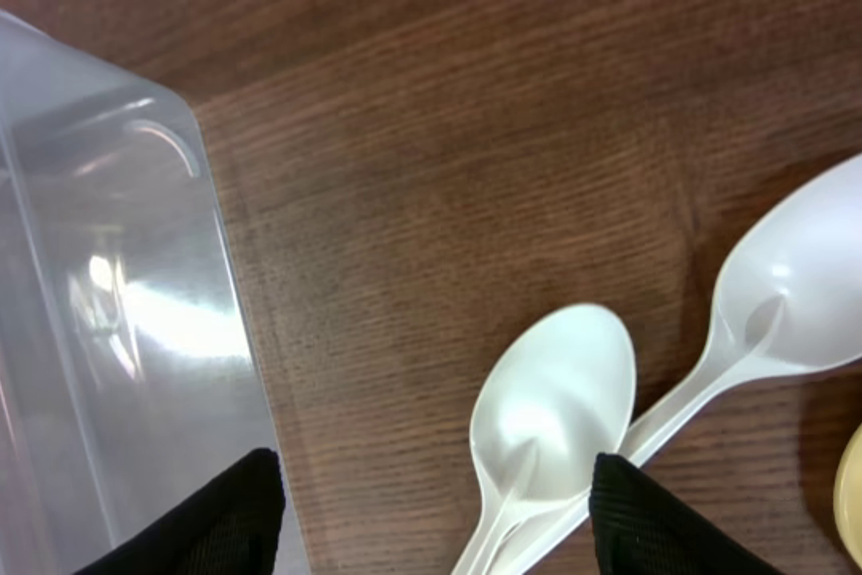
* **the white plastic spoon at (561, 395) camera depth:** 13 centimetres.
